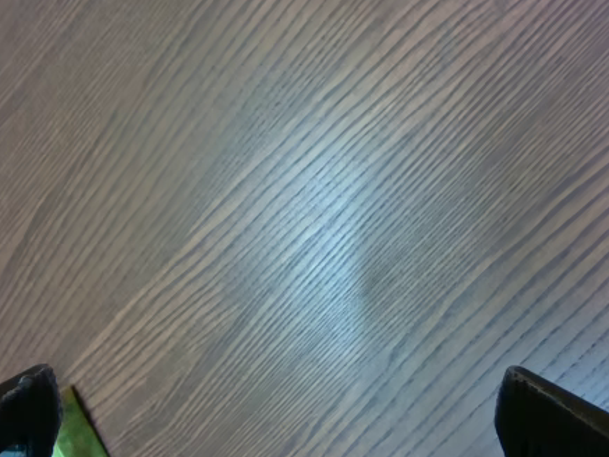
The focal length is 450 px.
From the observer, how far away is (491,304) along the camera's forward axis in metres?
0.30

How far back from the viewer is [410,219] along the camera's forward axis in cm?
31.1

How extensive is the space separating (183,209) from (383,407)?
0.21 metres

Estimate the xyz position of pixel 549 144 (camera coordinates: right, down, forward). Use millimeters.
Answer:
(154, -53, 293)

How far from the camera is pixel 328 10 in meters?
0.33

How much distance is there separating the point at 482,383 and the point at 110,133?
0.34 meters

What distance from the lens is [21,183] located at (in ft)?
1.26

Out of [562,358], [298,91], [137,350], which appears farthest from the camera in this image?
[137,350]

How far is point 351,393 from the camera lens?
12.54 inches

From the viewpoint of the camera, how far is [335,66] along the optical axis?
0.32 metres

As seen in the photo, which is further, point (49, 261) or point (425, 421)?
point (49, 261)

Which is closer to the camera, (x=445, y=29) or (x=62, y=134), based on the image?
(x=445, y=29)

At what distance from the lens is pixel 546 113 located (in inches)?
11.57

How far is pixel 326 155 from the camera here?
1.063 feet

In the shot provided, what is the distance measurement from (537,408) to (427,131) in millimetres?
249

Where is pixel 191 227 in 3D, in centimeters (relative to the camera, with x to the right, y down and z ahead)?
(-8.8, -0.1, 34.7)

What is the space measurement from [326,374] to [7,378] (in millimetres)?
288

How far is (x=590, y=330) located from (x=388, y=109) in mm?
189

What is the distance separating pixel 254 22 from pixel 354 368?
0.26m

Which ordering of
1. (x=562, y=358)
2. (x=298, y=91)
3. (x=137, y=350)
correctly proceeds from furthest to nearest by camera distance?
(x=137, y=350), (x=298, y=91), (x=562, y=358)

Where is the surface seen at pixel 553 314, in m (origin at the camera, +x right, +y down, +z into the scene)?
(0.156, 0.054, 0.292)

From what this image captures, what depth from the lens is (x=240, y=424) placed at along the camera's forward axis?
1.103ft

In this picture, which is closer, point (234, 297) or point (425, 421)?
point (425, 421)
